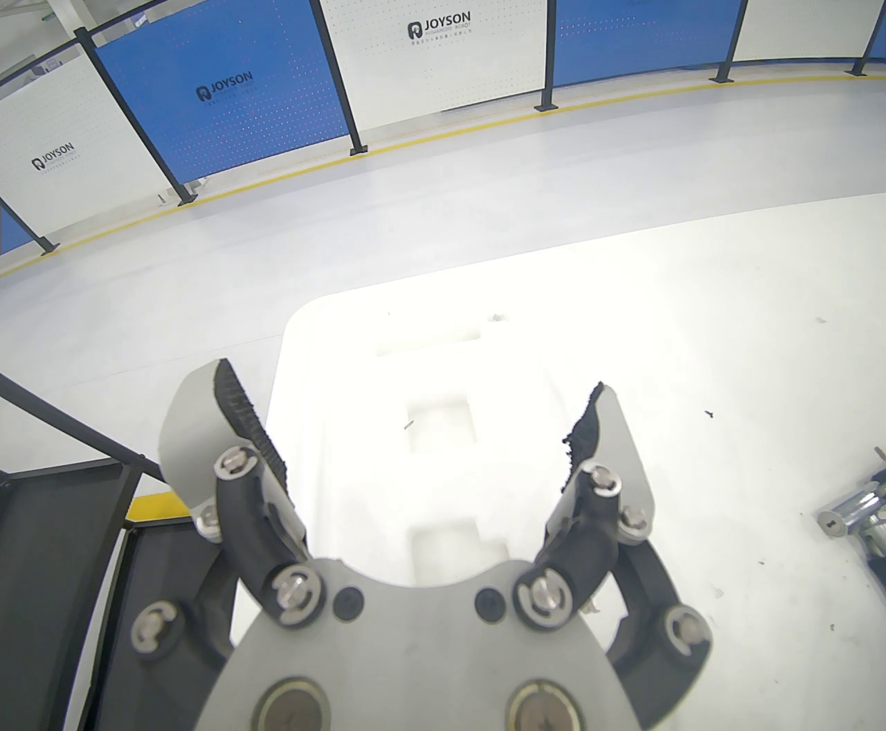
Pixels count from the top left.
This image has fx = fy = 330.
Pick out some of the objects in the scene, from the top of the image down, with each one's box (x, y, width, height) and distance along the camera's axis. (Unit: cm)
1. blue partition panel: [98, 0, 249, 182], 199.5 cm
2. blue partition panel: [554, 0, 186, 86], 206.4 cm
3. white partition panel: [322, 0, 225, 129], 206.2 cm
4. white foam tray: [268, 195, 618, 536], 23.9 cm

